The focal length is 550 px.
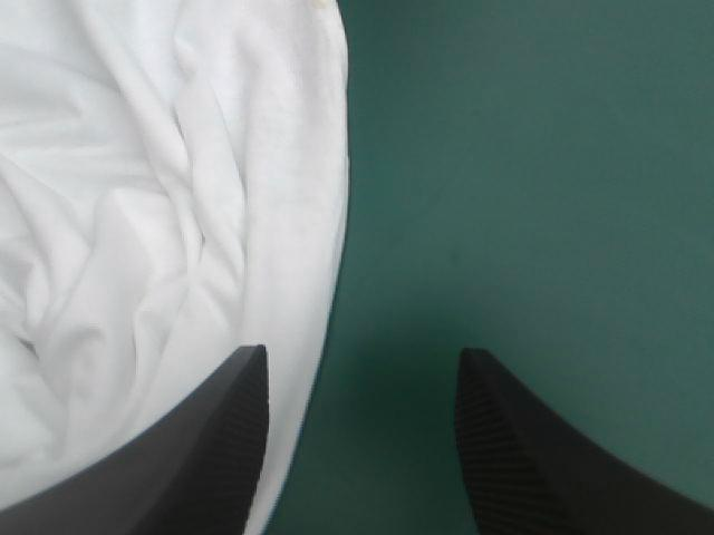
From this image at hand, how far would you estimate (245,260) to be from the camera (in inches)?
7.73

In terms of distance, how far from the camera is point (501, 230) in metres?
0.205

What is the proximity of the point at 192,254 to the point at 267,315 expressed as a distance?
3.9 cm

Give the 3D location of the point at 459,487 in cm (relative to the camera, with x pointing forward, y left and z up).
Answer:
(19.3, -3.6, -8.6)

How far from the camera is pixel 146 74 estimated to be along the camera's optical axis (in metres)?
0.228

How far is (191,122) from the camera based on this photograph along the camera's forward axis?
0.219m

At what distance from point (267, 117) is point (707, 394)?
7.31 inches

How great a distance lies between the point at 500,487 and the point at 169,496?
0.174ft

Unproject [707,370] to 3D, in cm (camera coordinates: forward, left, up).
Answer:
(18.8, -11.9, -4.4)

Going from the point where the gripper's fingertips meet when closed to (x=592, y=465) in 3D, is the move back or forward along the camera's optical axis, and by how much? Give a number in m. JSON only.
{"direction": "back", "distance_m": 0.046}

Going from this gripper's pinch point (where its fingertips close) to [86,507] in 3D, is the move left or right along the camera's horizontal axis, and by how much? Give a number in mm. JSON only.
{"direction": "left", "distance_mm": 32}

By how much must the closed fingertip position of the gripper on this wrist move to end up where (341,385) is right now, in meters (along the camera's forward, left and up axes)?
(0.081, 0.006, -0.021)

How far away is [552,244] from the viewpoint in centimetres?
20.2

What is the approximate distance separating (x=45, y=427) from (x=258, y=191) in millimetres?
114

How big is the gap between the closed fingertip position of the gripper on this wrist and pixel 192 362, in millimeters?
90

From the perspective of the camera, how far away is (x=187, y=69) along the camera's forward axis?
22.6 cm

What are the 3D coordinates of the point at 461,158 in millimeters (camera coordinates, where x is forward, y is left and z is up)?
(211, -40, 32)

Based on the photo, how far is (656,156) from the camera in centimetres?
20.3

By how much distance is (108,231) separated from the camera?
211 millimetres

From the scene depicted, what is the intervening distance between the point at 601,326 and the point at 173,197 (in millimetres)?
164

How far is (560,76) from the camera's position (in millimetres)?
213
